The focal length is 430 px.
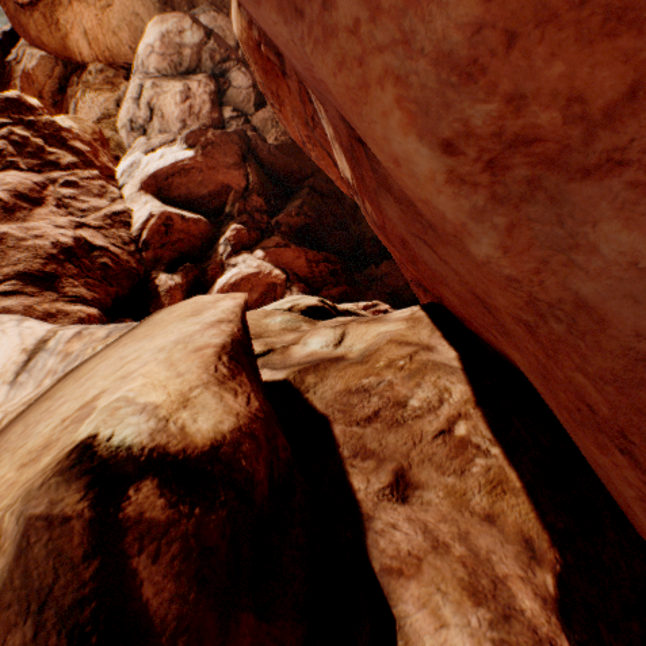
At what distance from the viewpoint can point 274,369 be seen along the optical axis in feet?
24.6

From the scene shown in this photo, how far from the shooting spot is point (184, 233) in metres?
20.9

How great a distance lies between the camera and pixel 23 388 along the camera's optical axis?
6220 millimetres

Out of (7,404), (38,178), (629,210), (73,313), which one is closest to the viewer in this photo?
(629,210)

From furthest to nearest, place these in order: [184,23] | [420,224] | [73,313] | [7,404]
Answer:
[184,23] > [73,313] > [7,404] > [420,224]

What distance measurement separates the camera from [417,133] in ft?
10.2

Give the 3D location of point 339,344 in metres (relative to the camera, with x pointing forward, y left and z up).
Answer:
(7.92, -0.33, -0.36)

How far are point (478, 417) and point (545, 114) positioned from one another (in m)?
4.41

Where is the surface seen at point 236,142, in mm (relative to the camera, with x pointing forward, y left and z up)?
(22128, 4392, 9352)

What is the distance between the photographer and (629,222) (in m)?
2.67

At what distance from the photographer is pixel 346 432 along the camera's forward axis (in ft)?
20.4

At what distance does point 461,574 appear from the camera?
4.60 metres

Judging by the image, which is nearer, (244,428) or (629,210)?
(629,210)

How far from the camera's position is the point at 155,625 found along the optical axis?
3.02 m

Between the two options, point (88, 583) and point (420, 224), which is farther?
point (420, 224)

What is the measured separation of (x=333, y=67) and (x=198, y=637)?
4.17m

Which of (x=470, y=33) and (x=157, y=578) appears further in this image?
(x=157, y=578)

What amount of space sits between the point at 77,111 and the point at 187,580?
140ft

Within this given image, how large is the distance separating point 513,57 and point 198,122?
32.0 metres

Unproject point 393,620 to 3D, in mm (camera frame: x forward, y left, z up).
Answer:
(4319, -694, -2809)

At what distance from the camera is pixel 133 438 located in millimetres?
3588

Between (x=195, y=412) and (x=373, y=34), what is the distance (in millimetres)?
3228

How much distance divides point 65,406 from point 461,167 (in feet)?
13.6
